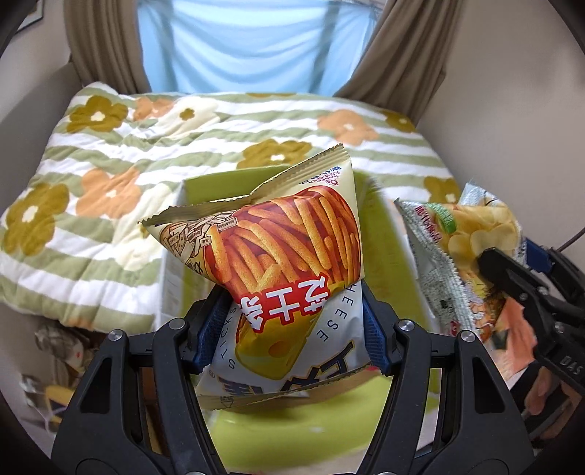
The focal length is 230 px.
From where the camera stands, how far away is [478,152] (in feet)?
2.584

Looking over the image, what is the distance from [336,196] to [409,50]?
1.382 meters

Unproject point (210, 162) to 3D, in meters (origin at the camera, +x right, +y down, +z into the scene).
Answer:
(-0.267, -0.205, 0.680)

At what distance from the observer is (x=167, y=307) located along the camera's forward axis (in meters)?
0.172

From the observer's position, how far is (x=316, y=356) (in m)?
0.083

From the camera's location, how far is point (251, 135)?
79.7 centimetres

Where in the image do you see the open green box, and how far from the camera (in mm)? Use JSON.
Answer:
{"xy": [388, 227], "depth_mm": 254}

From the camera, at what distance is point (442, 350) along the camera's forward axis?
0.194 feet

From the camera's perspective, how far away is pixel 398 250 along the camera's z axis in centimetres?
23.4

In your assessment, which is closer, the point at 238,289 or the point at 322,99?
the point at 238,289

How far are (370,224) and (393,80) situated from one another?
4.086 ft

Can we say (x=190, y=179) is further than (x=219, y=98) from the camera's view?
No

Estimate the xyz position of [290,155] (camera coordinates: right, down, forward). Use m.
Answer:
(-0.006, -0.239, 0.743)

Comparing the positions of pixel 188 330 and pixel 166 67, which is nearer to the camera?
pixel 188 330

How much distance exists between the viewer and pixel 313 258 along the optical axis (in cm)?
8.1

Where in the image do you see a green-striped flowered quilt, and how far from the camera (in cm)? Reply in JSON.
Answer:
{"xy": [110, 164], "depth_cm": 57.3}

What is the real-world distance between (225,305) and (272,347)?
0.029 metres

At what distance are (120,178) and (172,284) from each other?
639 mm

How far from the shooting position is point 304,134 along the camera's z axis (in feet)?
2.726
